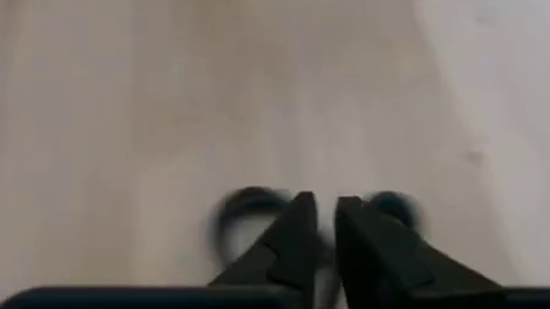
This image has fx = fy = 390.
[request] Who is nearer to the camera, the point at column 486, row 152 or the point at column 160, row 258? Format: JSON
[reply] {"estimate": "point at column 160, row 258"}
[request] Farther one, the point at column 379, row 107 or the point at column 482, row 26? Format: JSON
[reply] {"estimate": "point at column 482, row 26"}
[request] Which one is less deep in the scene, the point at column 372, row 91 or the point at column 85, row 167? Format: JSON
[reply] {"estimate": "point at column 85, row 167"}
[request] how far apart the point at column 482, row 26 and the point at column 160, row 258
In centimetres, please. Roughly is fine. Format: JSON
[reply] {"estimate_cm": 19}
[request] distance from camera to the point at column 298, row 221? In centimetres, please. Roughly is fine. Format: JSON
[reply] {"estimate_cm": 8}
